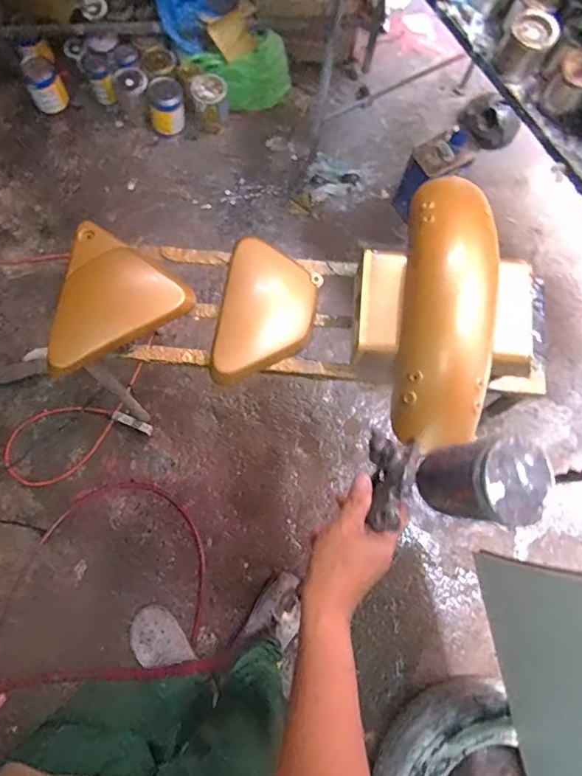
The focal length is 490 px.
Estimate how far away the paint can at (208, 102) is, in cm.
154.1
